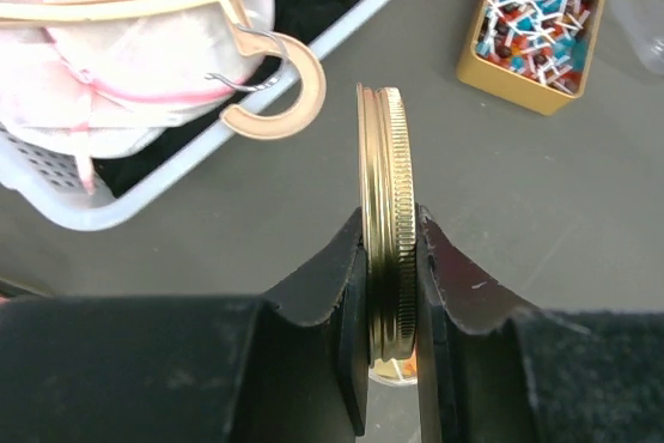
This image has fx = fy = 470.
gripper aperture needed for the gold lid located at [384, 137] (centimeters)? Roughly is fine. About 1 cm, judging by the image.
